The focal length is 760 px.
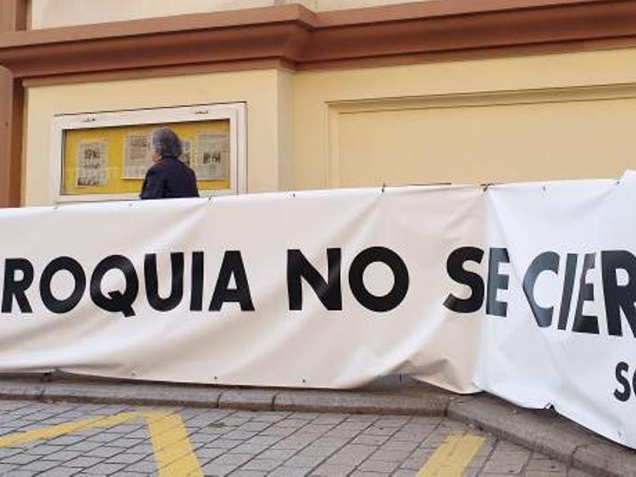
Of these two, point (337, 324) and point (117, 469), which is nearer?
point (117, 469)

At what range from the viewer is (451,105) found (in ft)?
24.3

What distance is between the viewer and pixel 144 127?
7.79m

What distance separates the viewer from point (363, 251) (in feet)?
16.2

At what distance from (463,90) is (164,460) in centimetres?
483

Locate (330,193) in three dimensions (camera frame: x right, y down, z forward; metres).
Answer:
(0.08, -0.30, 5.07)

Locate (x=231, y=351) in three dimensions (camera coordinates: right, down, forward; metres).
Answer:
(-0.58, 0.76, 5.09)

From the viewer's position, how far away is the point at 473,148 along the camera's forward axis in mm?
7337

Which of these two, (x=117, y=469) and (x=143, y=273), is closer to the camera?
(x=117, y=469)

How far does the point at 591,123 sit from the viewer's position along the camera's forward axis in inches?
280

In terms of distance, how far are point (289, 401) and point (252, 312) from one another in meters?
0.65

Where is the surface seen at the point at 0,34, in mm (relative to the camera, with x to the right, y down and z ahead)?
(-3416, -2195, 8030)

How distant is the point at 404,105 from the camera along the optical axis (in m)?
7.53

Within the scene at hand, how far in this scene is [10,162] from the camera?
8381 millimetres

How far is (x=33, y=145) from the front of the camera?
8.11 m

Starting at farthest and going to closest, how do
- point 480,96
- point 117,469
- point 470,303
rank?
point 480,96 → point 470,303 → point 117,469

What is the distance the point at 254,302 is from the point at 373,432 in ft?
4.16

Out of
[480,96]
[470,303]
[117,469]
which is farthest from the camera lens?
[480,96]

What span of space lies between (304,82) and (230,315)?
339cm

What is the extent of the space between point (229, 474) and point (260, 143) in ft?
14.4

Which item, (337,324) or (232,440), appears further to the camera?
(337,324)

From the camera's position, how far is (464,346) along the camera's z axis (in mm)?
4714

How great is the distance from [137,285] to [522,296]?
2.61 metres
